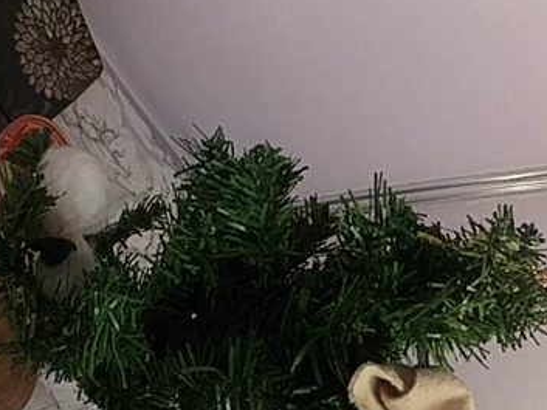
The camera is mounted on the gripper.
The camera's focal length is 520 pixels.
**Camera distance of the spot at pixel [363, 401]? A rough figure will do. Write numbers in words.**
nineteen centimetres

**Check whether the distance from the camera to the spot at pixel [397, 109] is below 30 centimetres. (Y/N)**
N

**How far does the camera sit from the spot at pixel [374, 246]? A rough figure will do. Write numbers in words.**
twenty-four centimetres

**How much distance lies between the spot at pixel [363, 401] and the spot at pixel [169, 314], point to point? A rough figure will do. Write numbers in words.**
eleven centimetres

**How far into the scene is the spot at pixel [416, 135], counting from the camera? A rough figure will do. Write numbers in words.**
eighty-one centimetres

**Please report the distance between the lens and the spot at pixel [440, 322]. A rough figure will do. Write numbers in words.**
twenty-two centimetres

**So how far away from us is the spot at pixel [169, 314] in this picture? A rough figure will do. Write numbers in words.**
twenty-five centimetres

